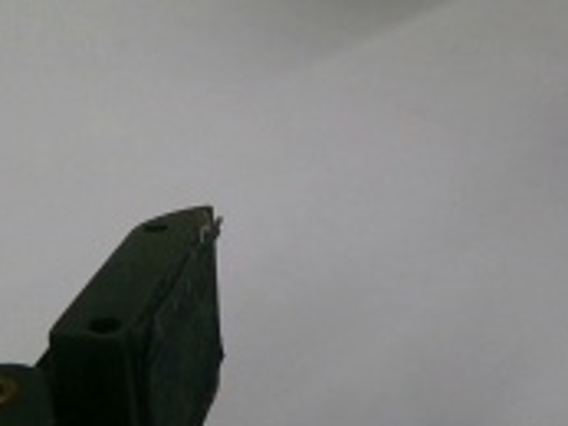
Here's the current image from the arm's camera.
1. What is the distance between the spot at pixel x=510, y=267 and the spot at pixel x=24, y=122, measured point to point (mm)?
The spot at pixel x=510, y=267 and the spot at pixel x=24, y=122 sit about 137 millimeters from each other.
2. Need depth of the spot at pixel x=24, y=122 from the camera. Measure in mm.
From where the picture was taken, the spot at pixel x=24, y=122 is about 205 millimeters away.
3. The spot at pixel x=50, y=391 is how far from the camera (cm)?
The estimated depth of the spot at pixel x=50, y=391 from the camera is 7.4 centimeters.
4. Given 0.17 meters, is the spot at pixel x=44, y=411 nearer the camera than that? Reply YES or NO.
YES
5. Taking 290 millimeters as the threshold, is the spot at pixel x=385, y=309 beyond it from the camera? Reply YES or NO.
NO
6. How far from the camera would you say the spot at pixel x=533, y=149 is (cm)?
The range from the camera to the spot at pixel x=533, y=149 is 21.1 centimeters.
